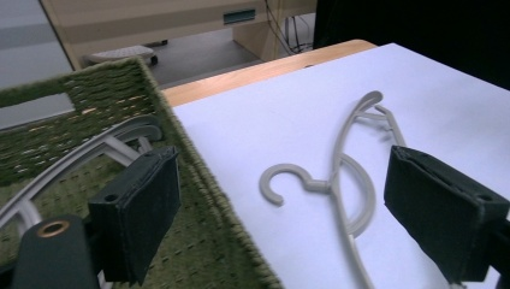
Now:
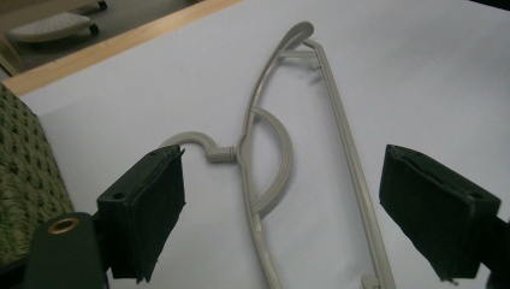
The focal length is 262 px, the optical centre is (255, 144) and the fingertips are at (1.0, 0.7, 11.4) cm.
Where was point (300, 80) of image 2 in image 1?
[371, 136]
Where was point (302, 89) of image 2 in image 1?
[374, 144]
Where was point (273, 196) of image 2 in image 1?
[363, 223]
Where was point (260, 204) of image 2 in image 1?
[353, 227]
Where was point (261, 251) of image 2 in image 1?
[357, 263]
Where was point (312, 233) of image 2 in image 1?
[395, 256]
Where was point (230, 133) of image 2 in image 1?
[320, 170]
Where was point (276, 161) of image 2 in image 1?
[359, 197]
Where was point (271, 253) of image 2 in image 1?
[363, 265]
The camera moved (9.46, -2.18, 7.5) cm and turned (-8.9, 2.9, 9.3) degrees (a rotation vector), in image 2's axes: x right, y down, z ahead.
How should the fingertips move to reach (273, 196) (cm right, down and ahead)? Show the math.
Match in image 1: (363, 223)
Lens distortion: small
Corrected for the turn = (363, 223) rotated by (8.9, -2.9, -9.3) degrees = (353, 163)
Parallax in x = 353 - 273 = 80 px
Pixels from centre = 353 - 255 = 98 px
Depth = (focal length · move right - pixels from centre · move ahead) / parallax = (262 · 9.46 - 98 · 7.5) / 80 = (2478.52 - 735) / 80 = 1743.52 / 80 = 21.8 cm
Right of the camera = (x - centre x) · depth / focal length = (273 - 255) · 21.8 / 262 = 1.5 cm
Down from the camera = (y - centre y) · depth / focal length = (196 - 144) · 21.8 / 262 = 4.3 cm
From the fingertips = (right, down, depth) - fingertips = (1.5, 4.3, 21.8) - (1.0, 0.7, 11.4) = (0.5, 3.6, 10.4) cm
Between the fingers? no
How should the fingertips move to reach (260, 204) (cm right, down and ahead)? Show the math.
Match in image 1: (353, 227)
Lens distortion: small
Corrected for the turn = (353, 227) rotated by (8.9, -2.9, -9.3) degrees = (344, 168)
Parallax in x = 344 - 260 = 84 px
Pixels from centre = 344 - 255 = 89 px
Depth = (focal length · move right - pixels from centre · move ahead) / parallax = (262 · 9.46 - 89 · 7.5) / 84 = (2478.52 - 667.5) / 84 = 1811.02 / 84 = 21.6 cm
Right of the camera = (x - centre x) · depth / focal length = (260 - 255) · 21.6 / 262 = 0.4 cm
Down from the camera = (y - centre y) · depth / focal length = (204 - 144) · 21.6 / 262 = 4.9 cm
From the fingertips = (right, down, depth) - fingertips = (0.4, 4.9, 21.6) - (1.0, 0.7, 11.4) = (-0.6, 4.2, 10.2) cm
Between the fingers? no
